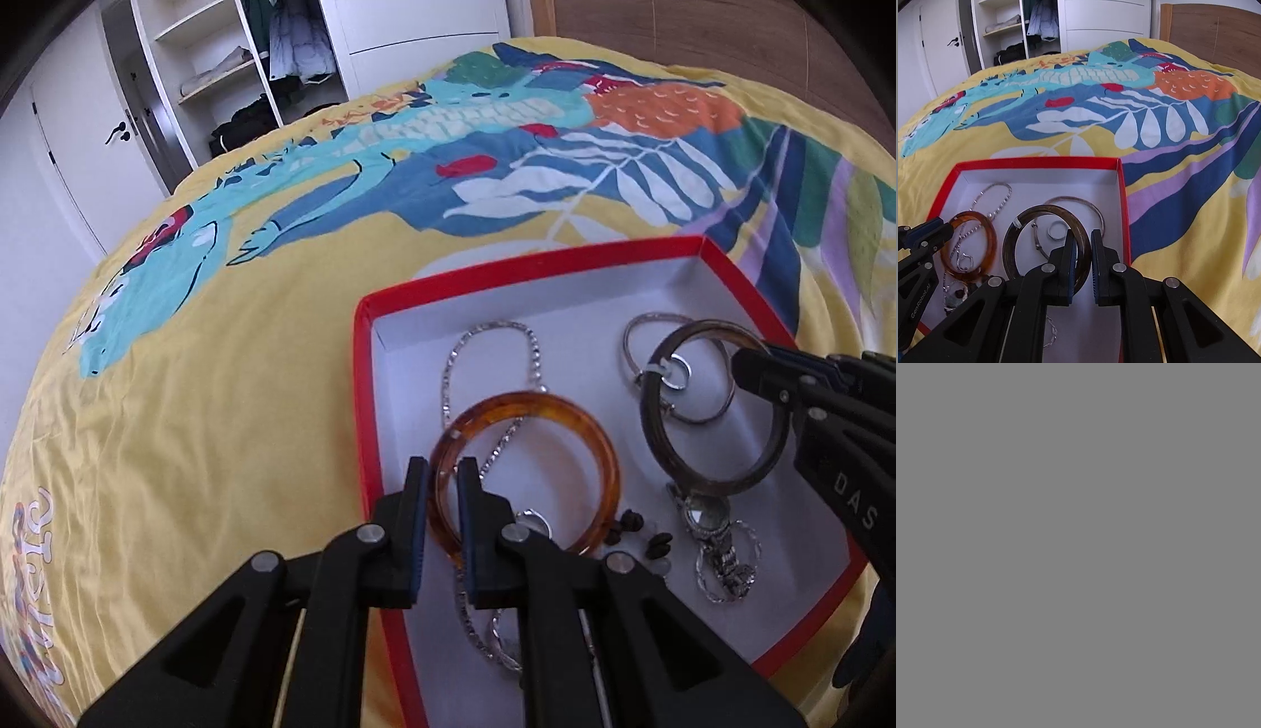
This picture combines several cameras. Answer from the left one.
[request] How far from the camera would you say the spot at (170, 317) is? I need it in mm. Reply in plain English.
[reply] Measured from the camera, the spot at (170, 317) is 256mm away.
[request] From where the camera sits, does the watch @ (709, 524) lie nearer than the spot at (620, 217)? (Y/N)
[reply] Y
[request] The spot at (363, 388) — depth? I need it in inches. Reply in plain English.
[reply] The estimated depth of the spot at (363, 388) from the camera is 5.2in.
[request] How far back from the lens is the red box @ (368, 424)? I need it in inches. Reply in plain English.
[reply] The depth of the red box @ (368, 424) is 4.9in.
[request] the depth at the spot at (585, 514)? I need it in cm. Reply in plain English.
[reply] The z-distance from the camera to the spot at (585, 514) is 12.0cm.
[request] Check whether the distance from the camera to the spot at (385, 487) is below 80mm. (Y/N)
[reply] N
